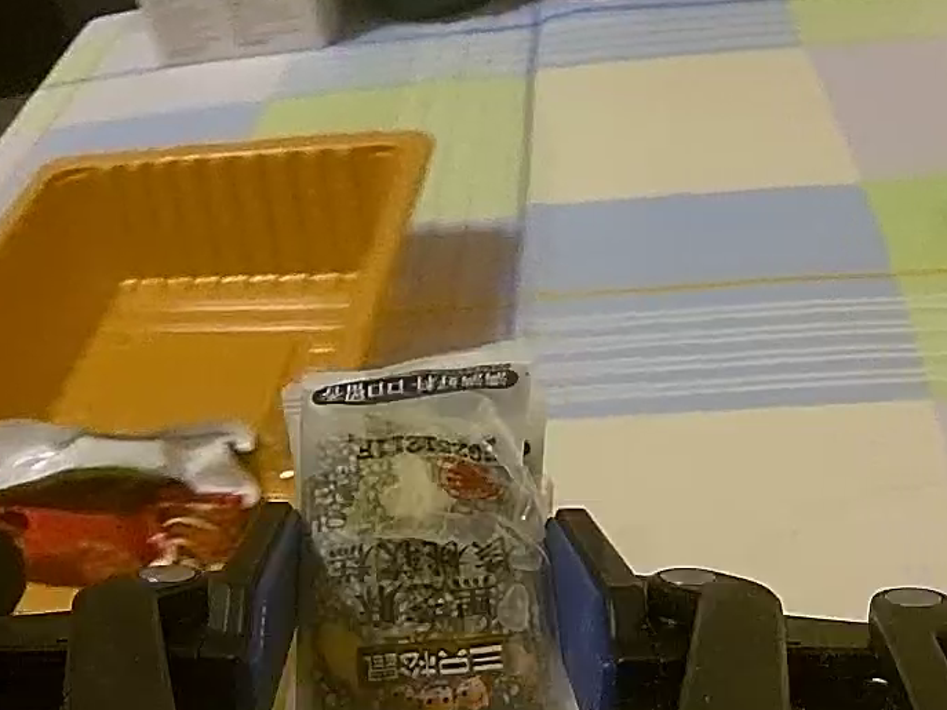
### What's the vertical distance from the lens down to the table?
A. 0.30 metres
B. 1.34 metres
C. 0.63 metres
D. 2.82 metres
A. 0.30 metres

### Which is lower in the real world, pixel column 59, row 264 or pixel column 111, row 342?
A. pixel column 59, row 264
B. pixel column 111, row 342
B. pixel column 111, row 342

